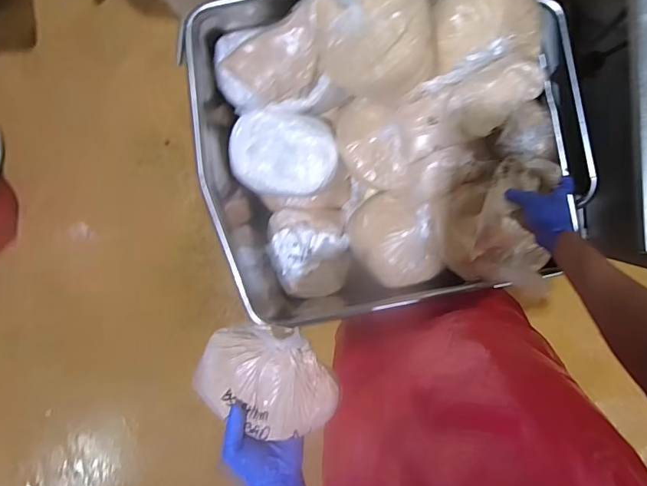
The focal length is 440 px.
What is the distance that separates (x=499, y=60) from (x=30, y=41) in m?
1.81

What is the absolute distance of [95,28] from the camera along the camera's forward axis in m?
1.65

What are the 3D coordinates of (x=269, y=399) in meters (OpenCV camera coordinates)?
(-0.064, 0.194, 0.578)

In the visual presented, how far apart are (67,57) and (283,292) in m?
1.29

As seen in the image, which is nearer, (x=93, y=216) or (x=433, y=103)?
(x=433, y=103)

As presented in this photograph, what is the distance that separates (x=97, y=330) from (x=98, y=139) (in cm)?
73.9

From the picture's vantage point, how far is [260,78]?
0.92 meters

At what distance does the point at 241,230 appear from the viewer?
1080 millimetres

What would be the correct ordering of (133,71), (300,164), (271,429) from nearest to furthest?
(271,429)
(300,164)
(133,71)

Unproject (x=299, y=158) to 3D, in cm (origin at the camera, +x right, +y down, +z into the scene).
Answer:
(-4.8, -19.1, 98.1)

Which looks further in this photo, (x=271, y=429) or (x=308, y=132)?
(x=308, y=132)

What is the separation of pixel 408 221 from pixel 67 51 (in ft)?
4.93

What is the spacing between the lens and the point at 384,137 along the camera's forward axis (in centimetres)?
91.7

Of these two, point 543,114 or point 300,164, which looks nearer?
point 543,114

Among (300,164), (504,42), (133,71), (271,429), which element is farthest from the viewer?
(133,71)

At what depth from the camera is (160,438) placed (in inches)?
73.29

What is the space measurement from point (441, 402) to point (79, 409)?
1852 millimetres

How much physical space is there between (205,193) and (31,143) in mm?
1224

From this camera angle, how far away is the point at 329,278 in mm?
1134

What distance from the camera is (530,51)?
30.29 inches

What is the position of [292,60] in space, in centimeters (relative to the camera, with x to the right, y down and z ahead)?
(-6.0, -38.1, 90.1)

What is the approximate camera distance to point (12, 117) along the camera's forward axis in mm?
1729

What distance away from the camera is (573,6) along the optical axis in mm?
1361
